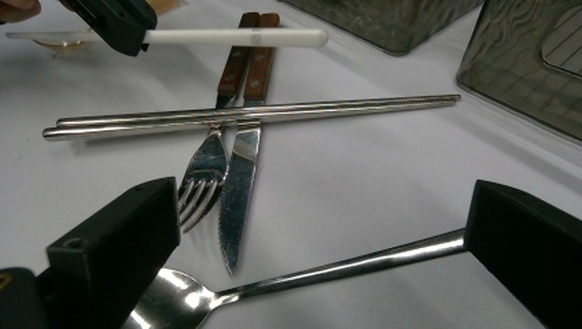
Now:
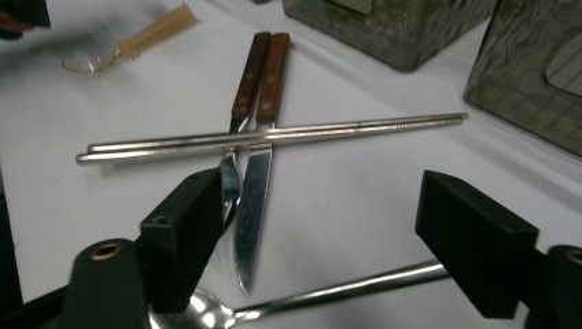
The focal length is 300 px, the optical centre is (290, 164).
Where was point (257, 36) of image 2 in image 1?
[245, 15]
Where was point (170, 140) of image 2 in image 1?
[149, 116]
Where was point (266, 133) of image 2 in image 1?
[254, 111]
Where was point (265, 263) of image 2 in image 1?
[253, 243]
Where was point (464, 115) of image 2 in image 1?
[457, 97]
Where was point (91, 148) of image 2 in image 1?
[60, 123]
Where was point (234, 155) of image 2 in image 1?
[219, 133]
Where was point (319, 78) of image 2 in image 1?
[309, 59]
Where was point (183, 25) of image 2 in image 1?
[166, 5]
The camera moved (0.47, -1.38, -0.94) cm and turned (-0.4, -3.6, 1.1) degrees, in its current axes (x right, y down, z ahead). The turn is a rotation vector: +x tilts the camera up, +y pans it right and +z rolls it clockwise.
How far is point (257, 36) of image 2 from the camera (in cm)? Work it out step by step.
Same point in image 1: (245, 15)
Lens distortion: small
Corrected for the turn = (245, 15) rotated by (0.4, 3.6, -1.1) degrees = (261, 14)
Parallax in y = 14 - 36 = -22 px
Pixels from centre = 14 - 164 = -150 px
Depth = (focal length · move down - pixels from centre · move ahead) / parallax = (300 · (-1.38) - (-150) · (-0.94)) / (-22) = (-414 - 141) / (-22) = -555 / (-22) = 25.2 cm
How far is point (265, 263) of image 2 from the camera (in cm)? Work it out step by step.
Same point in image 1: (253, 243)
Lens distortion: small
Corrected for the turn = (253, 243) rotated by (0.4, 3.6, -1.1) degrees = (274, 241)
Parallax in y = 241 - 263 = -22 px
Pixels from centre = 241 - 164 = 77 px
Depth = (focal length · move down - pixels from centre · move ahead) / parallax = (300 · (-1.38) - 77 · (-0.94)) / (-22) = (-414 - (-72.38)) / (-22) = -341.62 / (-22) = 15.5 cm
